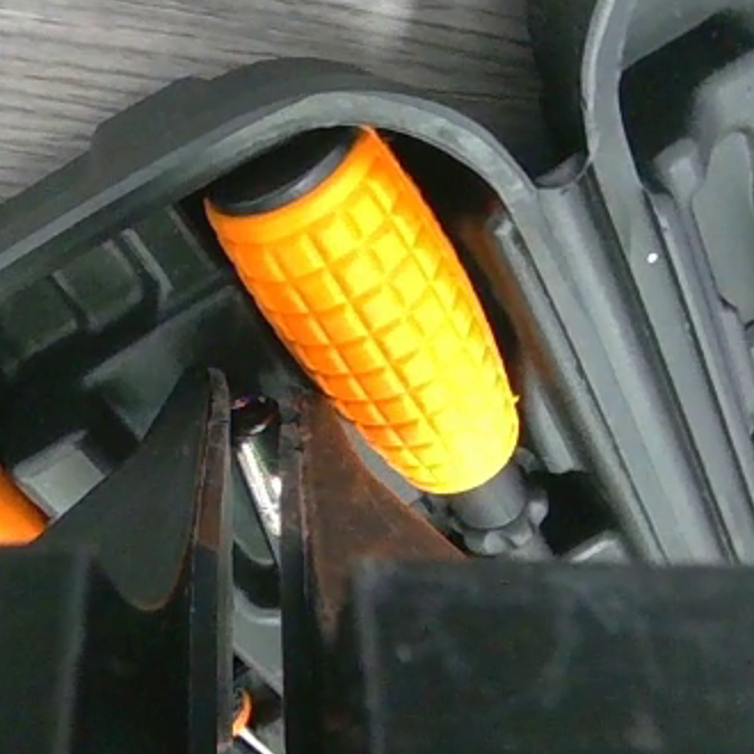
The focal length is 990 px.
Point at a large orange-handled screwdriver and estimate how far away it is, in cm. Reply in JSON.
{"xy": [339, 250], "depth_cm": 12.2}
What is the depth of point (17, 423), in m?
0.147
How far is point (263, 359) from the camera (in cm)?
15.2
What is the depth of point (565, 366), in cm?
14.2
